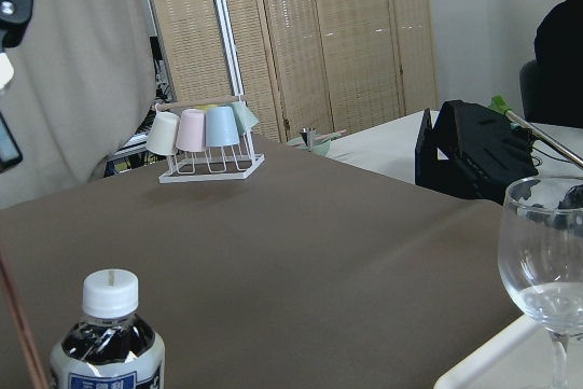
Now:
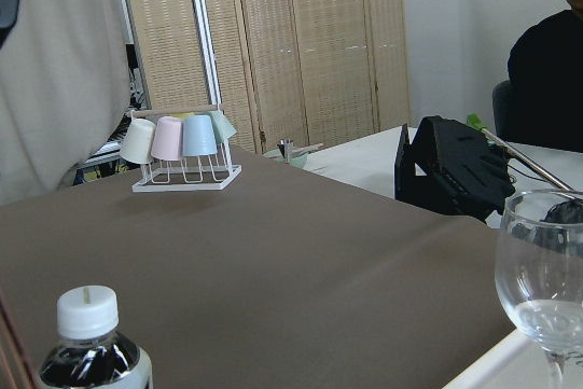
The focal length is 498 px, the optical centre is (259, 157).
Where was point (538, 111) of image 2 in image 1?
[566, 91]
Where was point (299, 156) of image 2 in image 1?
[322, 143]
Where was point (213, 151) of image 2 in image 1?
[236, 141]
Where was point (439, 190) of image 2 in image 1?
[459, 174]
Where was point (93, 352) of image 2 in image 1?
[111, 331]
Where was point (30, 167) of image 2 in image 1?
[62, 161]
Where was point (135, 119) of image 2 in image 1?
[159, 112]
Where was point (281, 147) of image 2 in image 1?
[304, 134]
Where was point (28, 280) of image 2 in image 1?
[62, 269]
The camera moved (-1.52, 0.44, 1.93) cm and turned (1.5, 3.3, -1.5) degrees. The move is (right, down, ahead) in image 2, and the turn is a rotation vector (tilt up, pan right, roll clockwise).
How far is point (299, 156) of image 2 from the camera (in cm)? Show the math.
Match in image 1: (322, 143)
Lens distortion: small
Corrected for the turn = (322, 143) rotated by (-1.5, -3.3, 1.5) degrees = (293, 157)
Parallax in x = 293 - 299 = -6 px, too small to triangulate
Depth: about 140.8 cm
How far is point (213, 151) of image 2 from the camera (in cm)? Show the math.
Match in image 1: (236, 141)
Lens distortion: small
Corrected for the turn = (236, 141) rotated by (-1.5, -3.3, 1.5) degrees = (207, 153)
Parallax in x = 207 - 213 = -6 px, too small to triangulate
Depth: about 107.5 cm
